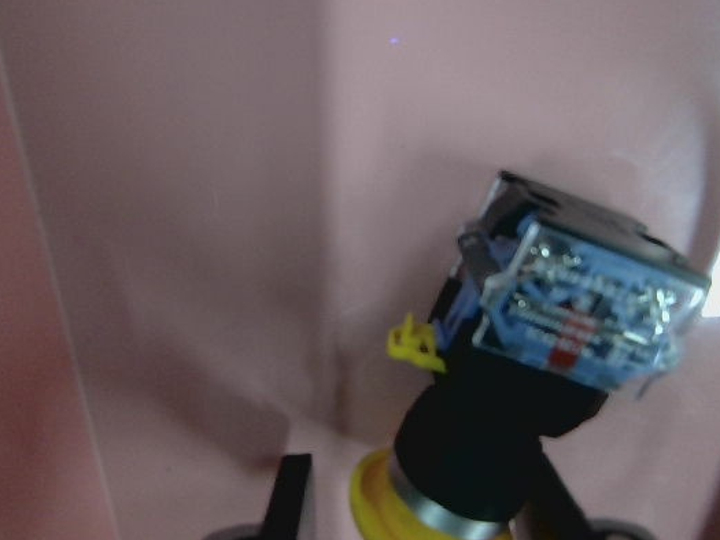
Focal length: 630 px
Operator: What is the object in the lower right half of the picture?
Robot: An electrical device with a clear-fronted block
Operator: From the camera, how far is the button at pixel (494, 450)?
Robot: About 11.1 cm.
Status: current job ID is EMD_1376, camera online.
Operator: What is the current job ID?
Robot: The current job ID is EMD_1376.
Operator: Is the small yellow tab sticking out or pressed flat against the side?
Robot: The small yellow tab is sticking out.
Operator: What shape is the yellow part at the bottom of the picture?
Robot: It is round, like a disc or ring.
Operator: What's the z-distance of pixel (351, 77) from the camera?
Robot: About 11.4 cm.
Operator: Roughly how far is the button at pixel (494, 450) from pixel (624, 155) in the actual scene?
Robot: About 6.1 cm.
